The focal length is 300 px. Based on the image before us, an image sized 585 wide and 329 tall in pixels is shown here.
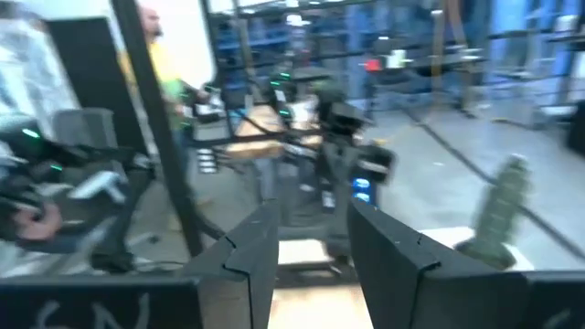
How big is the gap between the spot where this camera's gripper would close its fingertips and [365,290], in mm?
31

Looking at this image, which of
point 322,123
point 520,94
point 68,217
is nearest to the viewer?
point 322,123

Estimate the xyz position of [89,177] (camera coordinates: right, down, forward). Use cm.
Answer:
(-127.4, 10.4, 186.3)

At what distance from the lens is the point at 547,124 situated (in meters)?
3.430

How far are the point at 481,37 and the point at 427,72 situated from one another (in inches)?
36.27

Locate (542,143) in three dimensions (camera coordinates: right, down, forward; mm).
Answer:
(2627, -181, 3073)

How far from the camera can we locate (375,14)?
4.228 meters

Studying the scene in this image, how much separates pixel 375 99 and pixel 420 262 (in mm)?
4717

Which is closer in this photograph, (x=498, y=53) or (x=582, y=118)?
(x=582, y=118)

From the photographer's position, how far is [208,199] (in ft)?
9.202

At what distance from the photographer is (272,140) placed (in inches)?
69.59

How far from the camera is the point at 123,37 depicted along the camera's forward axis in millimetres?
532

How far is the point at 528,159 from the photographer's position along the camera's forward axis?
2.824 meters

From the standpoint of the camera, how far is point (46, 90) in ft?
8.067

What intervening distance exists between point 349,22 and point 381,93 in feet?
3.703

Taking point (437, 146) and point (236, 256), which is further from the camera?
point (437, 146)

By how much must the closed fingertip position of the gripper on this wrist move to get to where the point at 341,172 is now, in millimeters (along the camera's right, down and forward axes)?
(71, -1, 373)

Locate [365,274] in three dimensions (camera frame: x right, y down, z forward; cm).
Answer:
(2.2, 3.4, 8.8)

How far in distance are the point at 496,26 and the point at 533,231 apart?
347.2 centimetres

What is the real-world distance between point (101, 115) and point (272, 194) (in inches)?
57.91

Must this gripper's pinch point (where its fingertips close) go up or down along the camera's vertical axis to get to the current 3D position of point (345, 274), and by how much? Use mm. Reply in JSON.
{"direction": "down", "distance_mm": 271}

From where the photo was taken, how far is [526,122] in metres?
3.542

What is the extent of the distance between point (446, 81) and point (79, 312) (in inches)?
199.27

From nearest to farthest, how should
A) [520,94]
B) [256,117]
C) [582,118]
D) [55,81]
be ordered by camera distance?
[256,117] < [55,81] < [582,118] < [520,94]

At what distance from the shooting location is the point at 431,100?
4.519 metres

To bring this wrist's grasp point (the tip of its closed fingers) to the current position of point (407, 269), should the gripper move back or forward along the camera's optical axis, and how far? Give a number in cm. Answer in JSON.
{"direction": "back", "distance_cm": 4.4}

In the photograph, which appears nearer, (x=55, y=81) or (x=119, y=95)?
(x=55, y=81)
